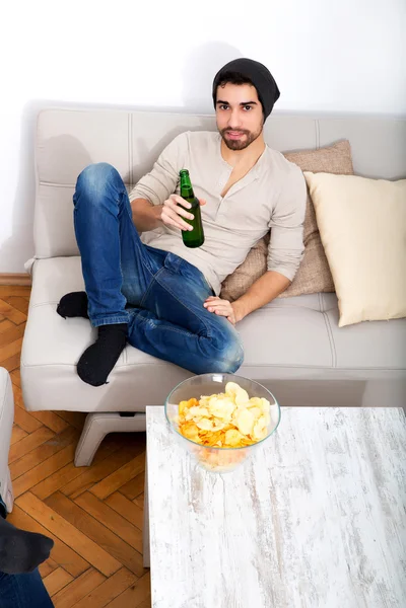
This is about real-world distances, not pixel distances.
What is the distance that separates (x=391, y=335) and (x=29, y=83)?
4.73ft

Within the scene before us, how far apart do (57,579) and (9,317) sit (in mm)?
1087

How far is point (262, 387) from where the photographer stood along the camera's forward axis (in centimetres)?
187

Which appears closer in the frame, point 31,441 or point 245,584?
point 245,584

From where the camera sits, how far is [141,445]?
2.51 m

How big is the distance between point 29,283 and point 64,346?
89cm

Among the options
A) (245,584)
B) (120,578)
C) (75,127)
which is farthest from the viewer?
(75,127)

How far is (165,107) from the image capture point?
2.75 m

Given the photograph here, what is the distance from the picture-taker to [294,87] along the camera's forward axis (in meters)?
2.74

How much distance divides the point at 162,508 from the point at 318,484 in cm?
36

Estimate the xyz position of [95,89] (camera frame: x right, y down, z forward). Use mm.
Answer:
(-361, -724, 2688)

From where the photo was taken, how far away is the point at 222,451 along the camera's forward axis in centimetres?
168

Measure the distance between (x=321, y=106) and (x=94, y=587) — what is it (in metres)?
1.74

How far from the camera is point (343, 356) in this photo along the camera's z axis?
93.3 inches

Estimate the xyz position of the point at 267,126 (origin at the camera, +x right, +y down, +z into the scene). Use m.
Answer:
(0.21, -0.59, 2.62)

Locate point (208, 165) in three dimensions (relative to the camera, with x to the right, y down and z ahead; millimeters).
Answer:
(17, -431, 2480)

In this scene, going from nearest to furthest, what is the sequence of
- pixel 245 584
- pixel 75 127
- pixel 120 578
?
1. pixel 245 584
2. pixel 120 578
3. pixel 75 127

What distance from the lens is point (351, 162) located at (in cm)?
265

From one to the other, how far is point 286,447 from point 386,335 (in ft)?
2.39

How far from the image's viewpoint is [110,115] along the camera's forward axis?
2568mm

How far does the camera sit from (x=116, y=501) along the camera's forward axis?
2320mm

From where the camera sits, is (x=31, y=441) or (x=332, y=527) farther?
(x=31, y=441)

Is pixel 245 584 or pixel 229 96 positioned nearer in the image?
pixel 245 584
